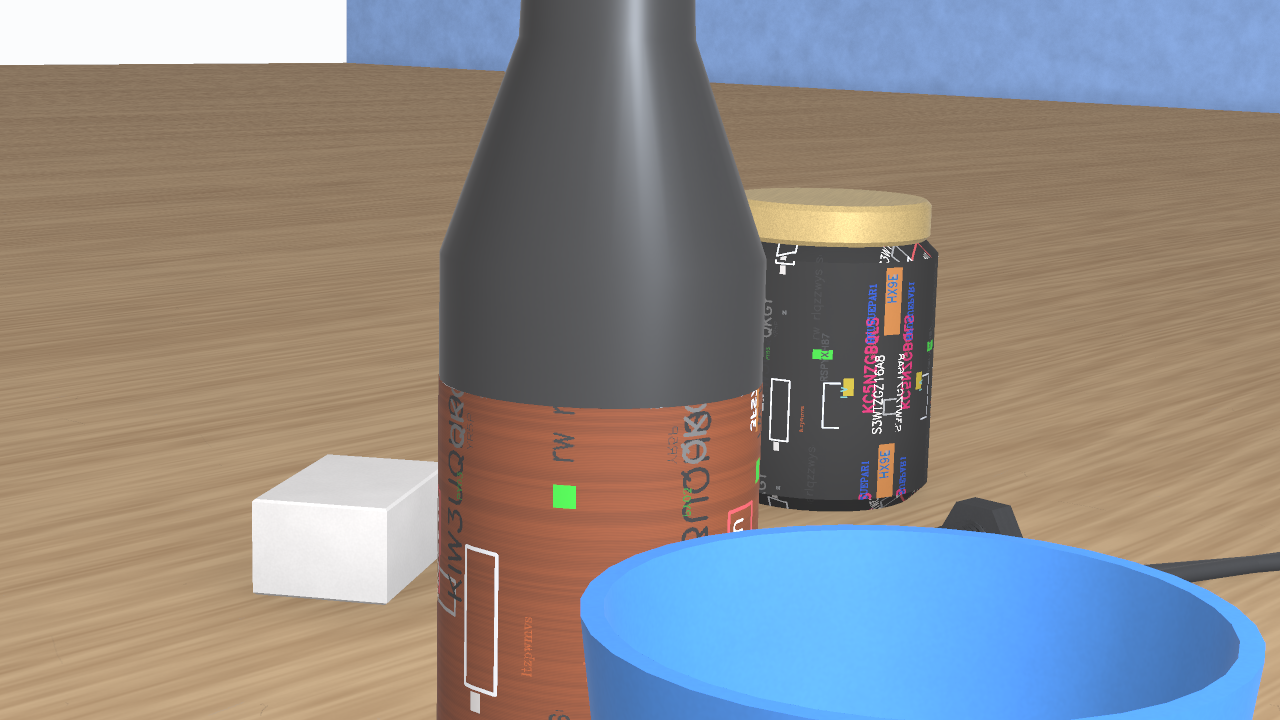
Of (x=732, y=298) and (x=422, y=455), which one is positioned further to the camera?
(x=422, y=455)

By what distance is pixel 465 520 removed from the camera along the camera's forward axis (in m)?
0.351

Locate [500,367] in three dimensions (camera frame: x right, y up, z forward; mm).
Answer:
(-24, -1, 340)

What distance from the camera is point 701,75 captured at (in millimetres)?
350

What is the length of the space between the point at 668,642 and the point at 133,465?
0.545m

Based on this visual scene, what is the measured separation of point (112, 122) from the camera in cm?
288.5

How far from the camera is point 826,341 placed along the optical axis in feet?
2.342

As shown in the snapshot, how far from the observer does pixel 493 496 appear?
0.345 metres

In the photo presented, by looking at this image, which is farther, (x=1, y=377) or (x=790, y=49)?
(x=790, y=49)

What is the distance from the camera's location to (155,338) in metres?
1.069

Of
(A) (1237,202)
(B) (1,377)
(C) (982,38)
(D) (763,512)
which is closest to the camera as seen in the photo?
(D) (763,512)

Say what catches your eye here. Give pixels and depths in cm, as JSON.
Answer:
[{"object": "box", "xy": [346, 529], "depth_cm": 60.3}]

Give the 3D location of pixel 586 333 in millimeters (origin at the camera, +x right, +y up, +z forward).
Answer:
(-9, 4, 334)

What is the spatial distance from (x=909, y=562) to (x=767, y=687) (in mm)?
28

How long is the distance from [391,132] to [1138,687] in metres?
2.600

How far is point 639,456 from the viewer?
1.111 ft

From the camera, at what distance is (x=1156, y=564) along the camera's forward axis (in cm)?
64.9

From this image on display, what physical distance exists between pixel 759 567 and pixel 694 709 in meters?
0.067
